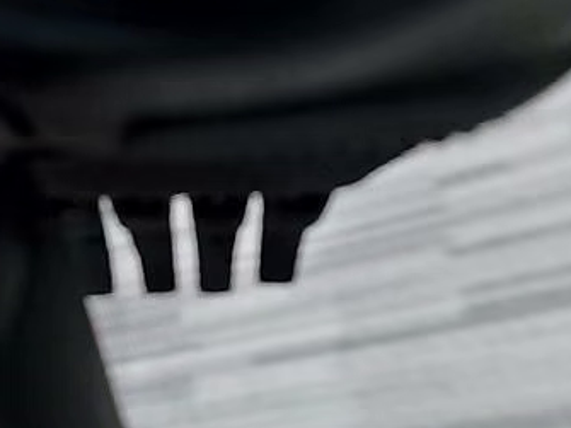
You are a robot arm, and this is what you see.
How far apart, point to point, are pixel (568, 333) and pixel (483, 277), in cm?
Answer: 10.3
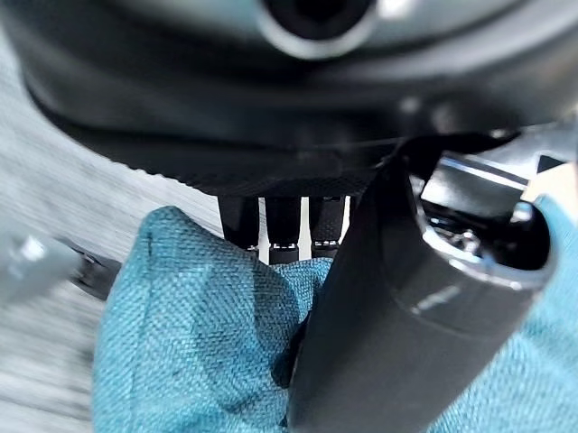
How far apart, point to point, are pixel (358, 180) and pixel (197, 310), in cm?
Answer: 5.7
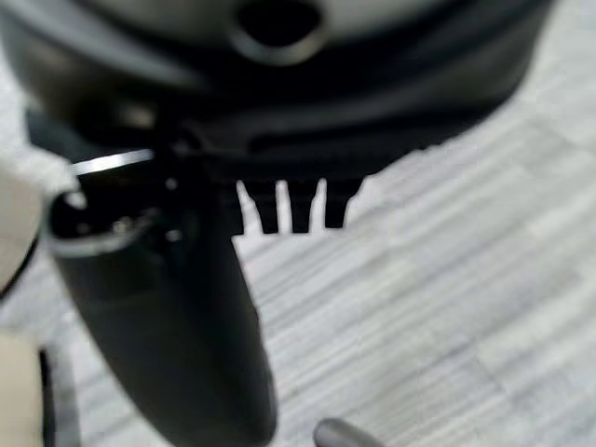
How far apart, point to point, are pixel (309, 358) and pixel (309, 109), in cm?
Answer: 60.4
